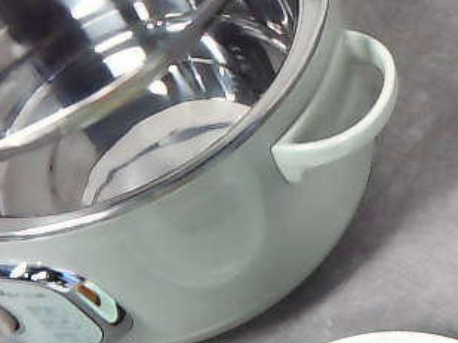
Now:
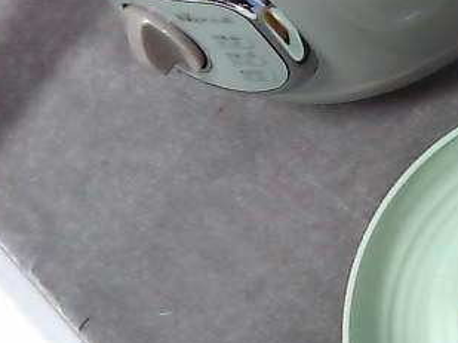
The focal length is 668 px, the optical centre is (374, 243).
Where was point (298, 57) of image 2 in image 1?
[112, 318]
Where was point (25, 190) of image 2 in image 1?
out of view
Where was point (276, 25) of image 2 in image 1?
[90, 295]
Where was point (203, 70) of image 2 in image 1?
[15, 332]
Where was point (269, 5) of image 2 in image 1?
[83, 280]
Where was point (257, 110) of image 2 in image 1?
out of view
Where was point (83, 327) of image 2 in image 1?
out of view
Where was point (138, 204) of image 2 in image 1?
out of view
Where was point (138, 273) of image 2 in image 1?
out of view
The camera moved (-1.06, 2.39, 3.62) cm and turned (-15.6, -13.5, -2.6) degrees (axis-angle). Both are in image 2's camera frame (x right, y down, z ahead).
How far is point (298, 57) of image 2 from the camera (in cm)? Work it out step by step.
Match in image 1: (112, 318)
Lens distortion: small
Without the rotation = (112, 318) rotated by (15.6, 13.5, 2.6) degrees = (282, 127)
Disparity in y = 127 - 57 = 70 px
Pixels from centre = 127 - 243 = -116 px
Depth = (focal length × move down - pixels from centre × move ahead) / disparity = (668 × 2.39 - (-116) × 3.62) / 70 = (1596.52 - (-419.92)) / 70 = 2016.44 / 70 = 28.8 cm
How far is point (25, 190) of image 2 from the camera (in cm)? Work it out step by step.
Match in image 1: out of view, so can't triangulate
Estimated depth ≈ 41.3 cm
